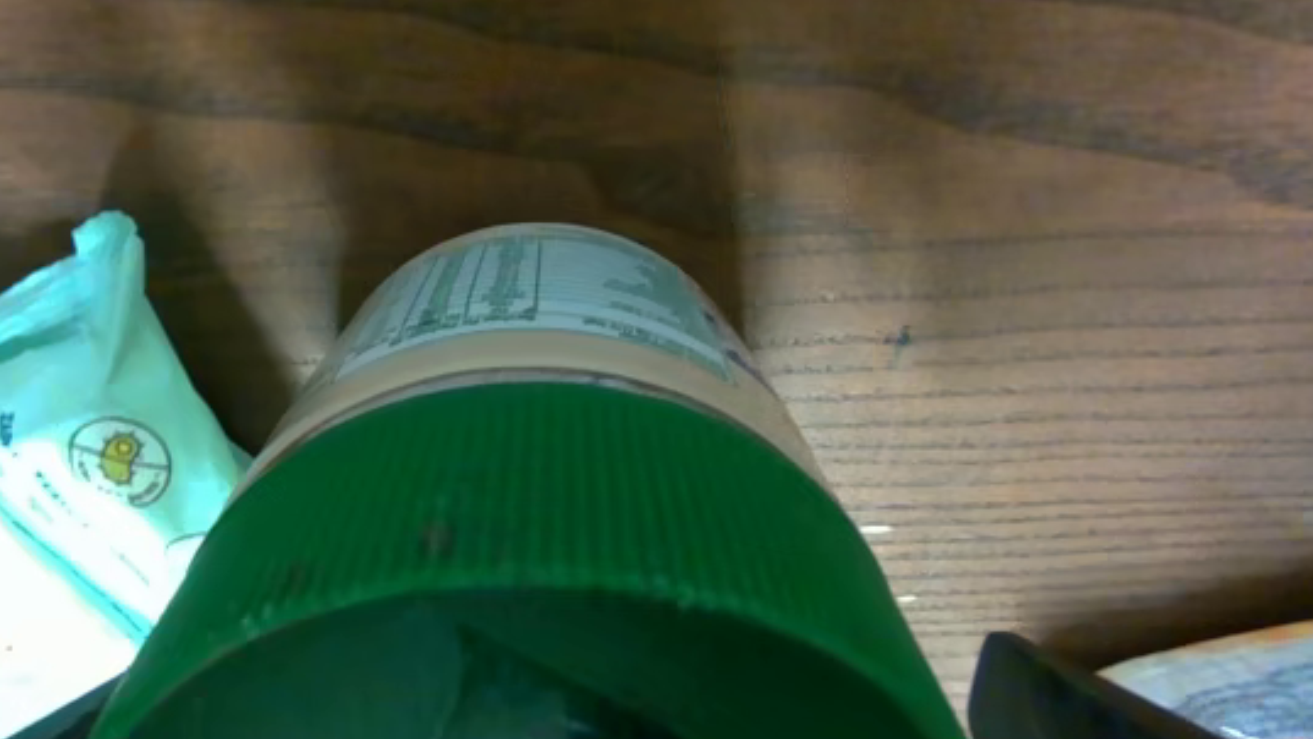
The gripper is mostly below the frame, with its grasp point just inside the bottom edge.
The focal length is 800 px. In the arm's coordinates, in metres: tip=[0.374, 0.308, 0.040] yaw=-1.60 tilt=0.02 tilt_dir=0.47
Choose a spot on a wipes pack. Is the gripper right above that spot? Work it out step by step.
Wipes pack: at (8, 458)
Going straight down, the gripper lands at: (556, 517)
Gap right in the picture ≈ -0.071 m
Gap up in the picture ≈ 0.026 m
Picture right, in the arm's axes = (cos(yaw), sin(yaw)) = (cos(-1.60), sin(-1.60)) = (-0.029, -1.000)
Picture up, in the arm's axes = (-sin(yaw), cos(yaw)) = (1.000, -0.029)
Move = gap right × picture right + gap up × picture up = -0.071 × (-0.029, -1.000) + 0.026 × (1.000, -0.029) = (0.028, 0.070) m
Target = tip + move = (0.374, 0.308) + (0.028, 0.070) = (0.402, 0.378) m
Distance to move = √(0.028² + 0.070²) = 0.075 m
Lined up (within 0.02 m)? 0.075 ≥ 0.02, so no
